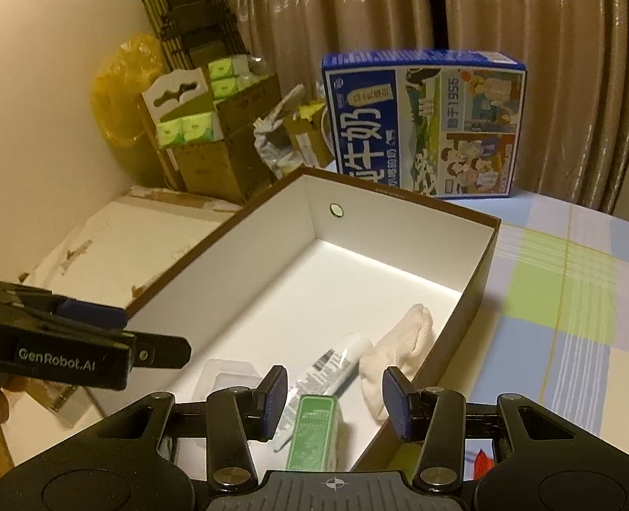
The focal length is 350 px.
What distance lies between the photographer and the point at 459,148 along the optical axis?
1.523 ft

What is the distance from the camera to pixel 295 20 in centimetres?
140.5

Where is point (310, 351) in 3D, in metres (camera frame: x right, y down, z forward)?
(-0.004, 0.101, 0.362)

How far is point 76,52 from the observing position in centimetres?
105.5

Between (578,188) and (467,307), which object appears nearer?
(467,307)

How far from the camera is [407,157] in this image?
0.48 metres

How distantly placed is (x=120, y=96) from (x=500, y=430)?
1.53 metres

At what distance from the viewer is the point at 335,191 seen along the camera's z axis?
417 millimetres

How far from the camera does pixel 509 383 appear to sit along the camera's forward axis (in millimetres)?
289

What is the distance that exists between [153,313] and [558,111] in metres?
1.48

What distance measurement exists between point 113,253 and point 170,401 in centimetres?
125.7

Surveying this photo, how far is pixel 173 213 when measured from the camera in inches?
48.75

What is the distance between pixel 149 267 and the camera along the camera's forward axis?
102.0 cm

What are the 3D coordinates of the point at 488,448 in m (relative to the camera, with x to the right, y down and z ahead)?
(0.151, 0.165, 0.245)

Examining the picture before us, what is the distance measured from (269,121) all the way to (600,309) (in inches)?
40.69

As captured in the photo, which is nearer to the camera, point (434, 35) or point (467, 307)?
point (467, 307)

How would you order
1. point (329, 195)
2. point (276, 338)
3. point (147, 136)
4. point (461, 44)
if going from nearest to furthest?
point (276, 338), point (329, 195), point (461, 44), point (147, 136)

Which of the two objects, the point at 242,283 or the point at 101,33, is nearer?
the point at 242,283

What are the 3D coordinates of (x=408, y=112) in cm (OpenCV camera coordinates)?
(12.3, -19.4, 43.7)

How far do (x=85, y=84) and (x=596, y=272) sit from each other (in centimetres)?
176.5

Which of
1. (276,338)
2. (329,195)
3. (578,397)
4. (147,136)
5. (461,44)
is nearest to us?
(578,397)

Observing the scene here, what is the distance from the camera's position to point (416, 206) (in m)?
0.35

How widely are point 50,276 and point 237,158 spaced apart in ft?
2.92
